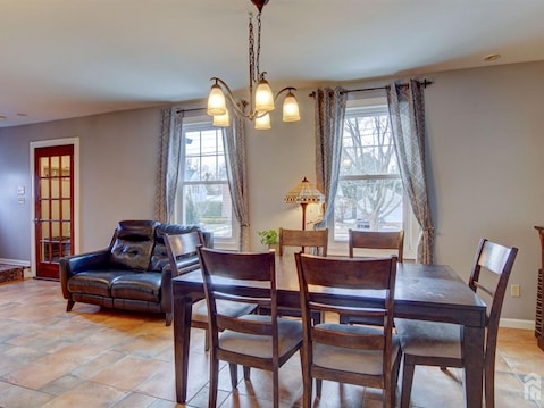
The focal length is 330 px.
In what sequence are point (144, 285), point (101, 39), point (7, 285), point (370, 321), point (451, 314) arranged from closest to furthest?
point (451, 314) → point (370, 321) → point (101, 39) → point (144, 285) → point (7, 285)

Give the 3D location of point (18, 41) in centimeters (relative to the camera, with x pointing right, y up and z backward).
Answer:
(-209, 135, -283)

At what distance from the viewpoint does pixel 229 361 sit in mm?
1837

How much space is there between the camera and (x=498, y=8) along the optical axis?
2.28 metres

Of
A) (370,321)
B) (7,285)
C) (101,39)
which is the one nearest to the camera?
(370,321)

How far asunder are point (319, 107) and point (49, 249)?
4821 millimetres

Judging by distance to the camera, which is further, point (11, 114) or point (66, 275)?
point (11, 114)

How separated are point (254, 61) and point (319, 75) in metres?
0.76

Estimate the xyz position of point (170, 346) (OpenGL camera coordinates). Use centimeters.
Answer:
(-87, -123, -293)

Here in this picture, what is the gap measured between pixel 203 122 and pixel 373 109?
2.13 meters

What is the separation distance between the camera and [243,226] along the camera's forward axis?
408cm

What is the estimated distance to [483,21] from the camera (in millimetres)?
2441

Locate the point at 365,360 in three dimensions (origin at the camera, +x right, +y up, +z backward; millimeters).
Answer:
(449, -752, -1597)

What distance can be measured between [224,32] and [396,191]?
7.70 ft

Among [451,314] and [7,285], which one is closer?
[451,314]

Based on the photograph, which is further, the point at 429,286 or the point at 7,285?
the point at 7,285

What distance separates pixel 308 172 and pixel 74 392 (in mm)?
2860

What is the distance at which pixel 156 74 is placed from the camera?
352cm

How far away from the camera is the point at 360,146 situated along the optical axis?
12.4ft

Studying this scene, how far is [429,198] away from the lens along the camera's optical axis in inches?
135

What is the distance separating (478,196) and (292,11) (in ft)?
8.19

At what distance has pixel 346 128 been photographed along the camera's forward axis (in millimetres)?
3806

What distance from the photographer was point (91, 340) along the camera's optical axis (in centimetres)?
307
